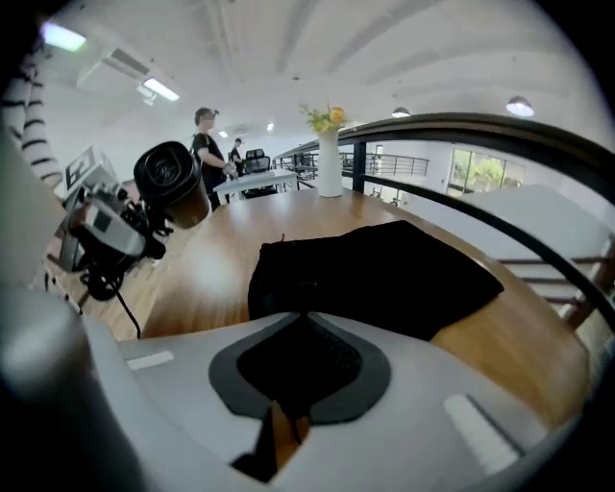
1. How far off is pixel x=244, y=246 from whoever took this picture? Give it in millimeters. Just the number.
289
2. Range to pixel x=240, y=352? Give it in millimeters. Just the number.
54
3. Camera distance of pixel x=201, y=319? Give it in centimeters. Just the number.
14.8
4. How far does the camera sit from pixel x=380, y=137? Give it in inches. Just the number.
18.3
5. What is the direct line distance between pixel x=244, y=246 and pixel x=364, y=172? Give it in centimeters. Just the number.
66.5
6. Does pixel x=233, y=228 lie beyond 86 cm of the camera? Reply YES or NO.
NO
